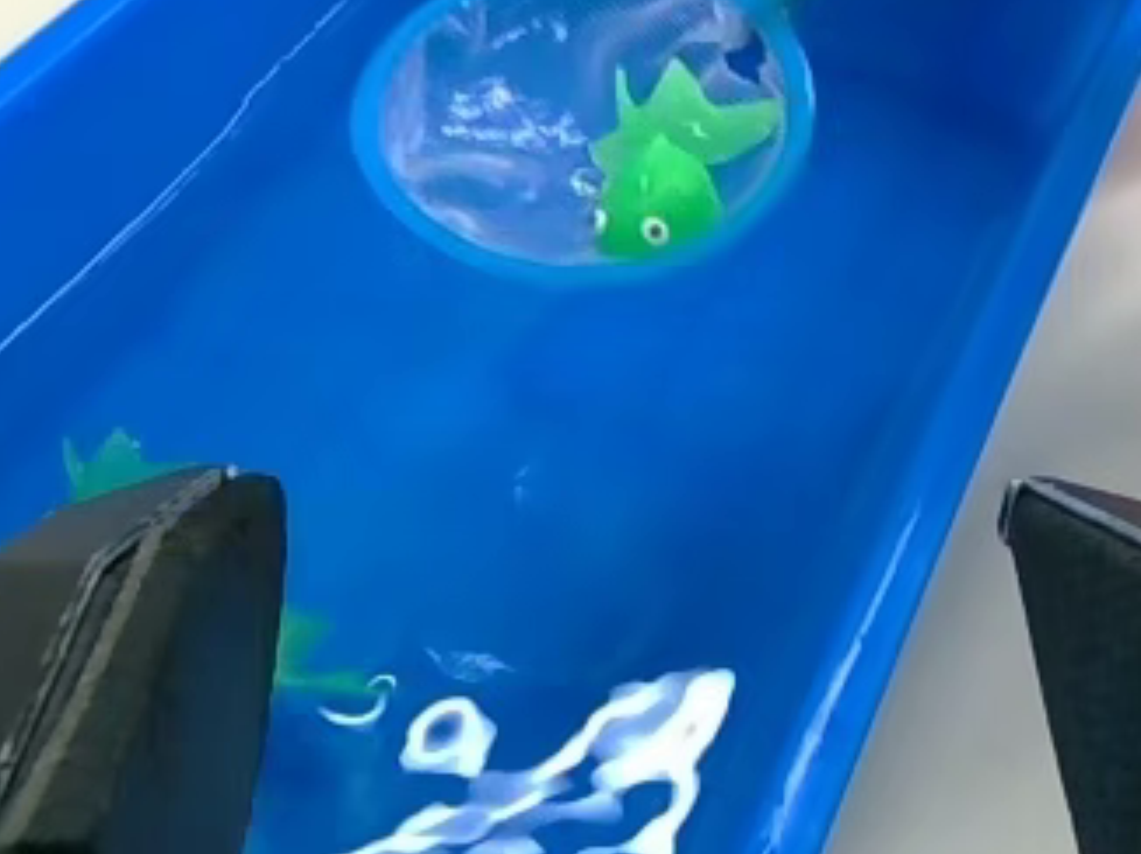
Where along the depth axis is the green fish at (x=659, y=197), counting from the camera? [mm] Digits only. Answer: 227
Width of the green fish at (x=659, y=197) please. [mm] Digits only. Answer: 22
